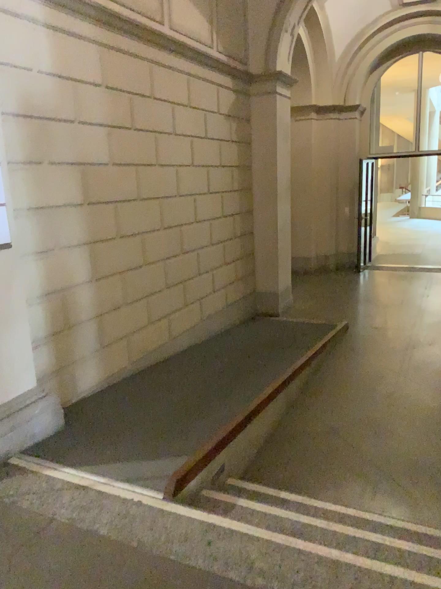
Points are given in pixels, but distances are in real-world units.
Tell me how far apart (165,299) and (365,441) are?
217 centimetres

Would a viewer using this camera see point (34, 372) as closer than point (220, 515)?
No

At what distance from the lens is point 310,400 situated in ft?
13.7

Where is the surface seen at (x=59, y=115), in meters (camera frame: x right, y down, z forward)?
(-1.08, -1.19, 3.28)

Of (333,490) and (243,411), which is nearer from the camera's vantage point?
(333,490)

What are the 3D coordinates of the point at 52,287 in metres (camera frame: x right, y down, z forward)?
(-1.13, -0.03, 3.29)

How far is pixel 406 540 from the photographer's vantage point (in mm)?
2205

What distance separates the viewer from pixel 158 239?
446 cm

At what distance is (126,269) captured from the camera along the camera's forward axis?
4.04 meters

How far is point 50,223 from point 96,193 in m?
0.54

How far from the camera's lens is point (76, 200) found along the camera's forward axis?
346 centimetres

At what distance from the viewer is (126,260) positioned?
4.03 m

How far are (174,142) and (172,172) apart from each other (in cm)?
29

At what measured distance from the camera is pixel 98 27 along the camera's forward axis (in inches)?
141

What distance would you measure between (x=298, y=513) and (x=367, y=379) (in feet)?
7.54

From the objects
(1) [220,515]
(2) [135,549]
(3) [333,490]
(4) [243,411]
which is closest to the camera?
(2) [135,549]

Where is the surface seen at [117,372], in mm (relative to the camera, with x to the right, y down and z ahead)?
(-858, 657, 4027)

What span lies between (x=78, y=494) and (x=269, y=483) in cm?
116

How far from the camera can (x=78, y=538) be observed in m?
2.11

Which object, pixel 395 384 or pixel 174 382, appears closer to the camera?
pixel 174 382

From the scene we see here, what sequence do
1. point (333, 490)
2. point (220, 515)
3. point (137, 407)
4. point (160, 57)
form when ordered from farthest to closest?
point (160, 57) > point (137, 407) > point (333, 490) > point (220, 515)

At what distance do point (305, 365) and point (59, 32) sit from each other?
3264 millimetres

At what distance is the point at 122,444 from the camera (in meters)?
2.89
